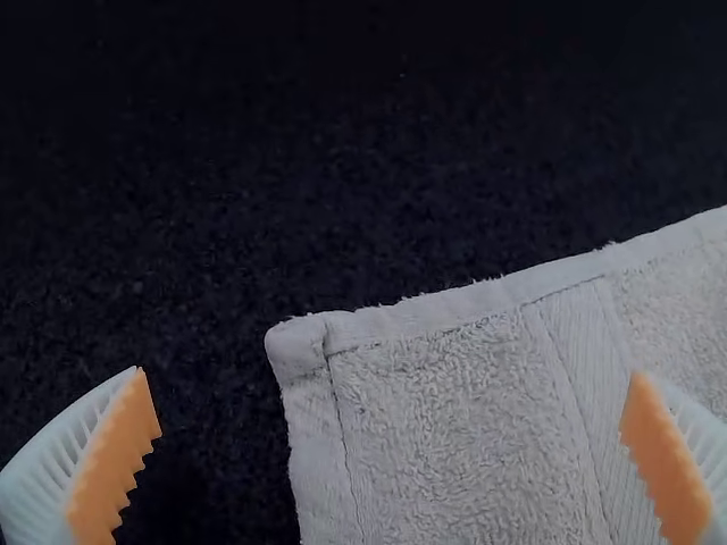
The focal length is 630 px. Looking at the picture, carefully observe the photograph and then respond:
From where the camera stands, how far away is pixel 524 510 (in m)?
0.126

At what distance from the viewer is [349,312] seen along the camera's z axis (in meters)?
0.140

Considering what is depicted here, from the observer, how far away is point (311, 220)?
0.152 m

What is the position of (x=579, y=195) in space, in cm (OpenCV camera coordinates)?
(5.1, -2.5, 16.8)

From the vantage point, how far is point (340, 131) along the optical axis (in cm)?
16.6

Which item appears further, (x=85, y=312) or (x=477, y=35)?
(x=477, y=35)

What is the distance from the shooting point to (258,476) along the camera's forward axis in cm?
12.3

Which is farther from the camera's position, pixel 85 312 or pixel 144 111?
pixel 144 111

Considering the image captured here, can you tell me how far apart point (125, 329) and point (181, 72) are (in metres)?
0.084

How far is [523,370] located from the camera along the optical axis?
141 mm

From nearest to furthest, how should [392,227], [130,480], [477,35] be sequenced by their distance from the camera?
[130,480]
[392,227]
[477,35]

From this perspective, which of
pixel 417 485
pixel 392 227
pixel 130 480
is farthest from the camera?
pixel 392 227

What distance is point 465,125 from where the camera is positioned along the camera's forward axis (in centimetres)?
17.4

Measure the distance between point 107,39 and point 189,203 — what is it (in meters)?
0.080

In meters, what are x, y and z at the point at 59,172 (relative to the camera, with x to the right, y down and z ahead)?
(-0.094, -0.031, 0.148)

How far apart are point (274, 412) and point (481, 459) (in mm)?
46

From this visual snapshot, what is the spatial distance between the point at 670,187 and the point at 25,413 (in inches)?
7.52

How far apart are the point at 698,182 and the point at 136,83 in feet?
0.589

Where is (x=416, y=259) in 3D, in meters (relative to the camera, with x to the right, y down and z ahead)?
(0.005, -0.006, 0.152)

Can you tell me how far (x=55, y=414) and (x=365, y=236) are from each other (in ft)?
0.288

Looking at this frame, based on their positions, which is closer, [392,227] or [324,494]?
[324,494]

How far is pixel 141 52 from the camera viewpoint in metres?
0.172

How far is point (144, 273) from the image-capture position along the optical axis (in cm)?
13.9
